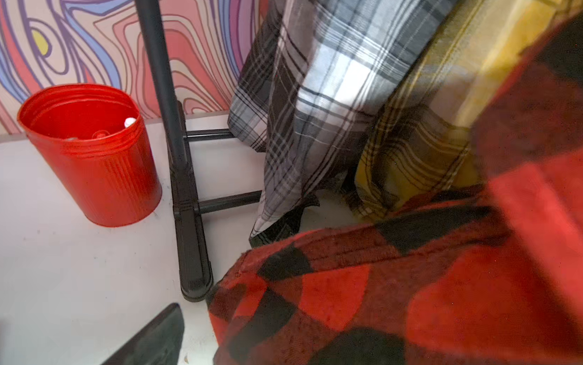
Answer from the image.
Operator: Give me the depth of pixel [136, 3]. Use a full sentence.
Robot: From where the picture was taken, pixel [136, 3] is about 23.0 cm away.
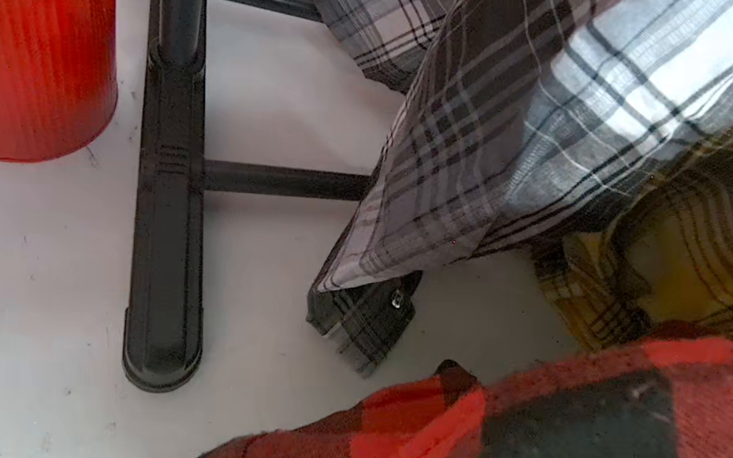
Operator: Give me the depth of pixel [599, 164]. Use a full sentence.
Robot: From where the picture was taken, pixel [599, 164] is about 17.1 cm away.
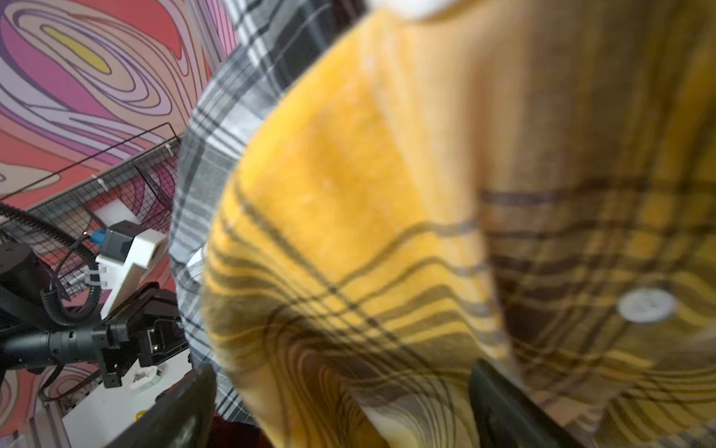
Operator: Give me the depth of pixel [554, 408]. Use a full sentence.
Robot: From where the picture was taken, pixel [554, 408] is about 11.4 cm away.
